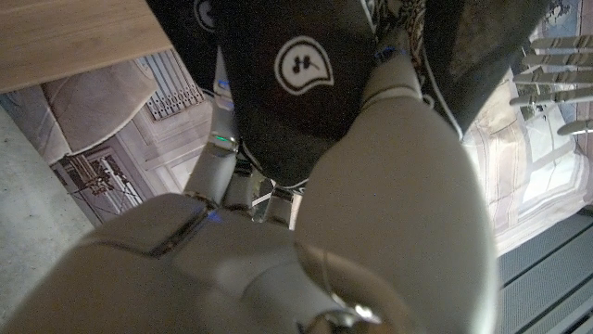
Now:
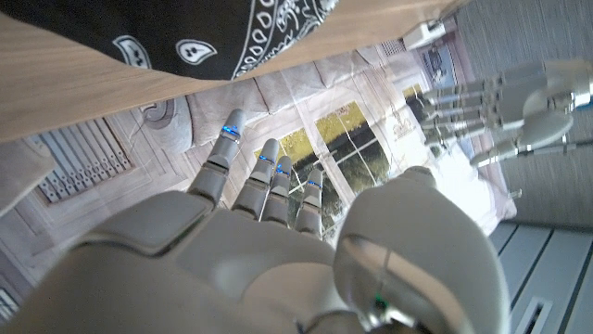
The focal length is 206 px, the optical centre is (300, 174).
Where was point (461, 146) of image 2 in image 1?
[562, 110]
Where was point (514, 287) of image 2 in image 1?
[574, 280]
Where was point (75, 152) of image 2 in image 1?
[171, 76]
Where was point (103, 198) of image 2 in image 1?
[192, 121]
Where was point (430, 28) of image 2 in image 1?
out of view
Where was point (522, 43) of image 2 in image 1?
out of view
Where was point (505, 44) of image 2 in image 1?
out of view
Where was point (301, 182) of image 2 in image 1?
hidden
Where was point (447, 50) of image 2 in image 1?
out of view
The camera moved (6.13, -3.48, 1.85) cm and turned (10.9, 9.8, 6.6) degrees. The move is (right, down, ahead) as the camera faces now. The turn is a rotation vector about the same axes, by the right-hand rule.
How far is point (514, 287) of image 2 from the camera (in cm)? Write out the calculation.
Match in image 1: (574, 280)
Lens distortion: small, but non-square pixels can throw off triangulation
Depth ≈ 135.6 cm
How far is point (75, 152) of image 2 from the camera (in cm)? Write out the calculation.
Match in image 1: (171, 76)
Lens distortion: small, but non-square pixels can throw off triangulation
Depth ≈ 38.3 cm
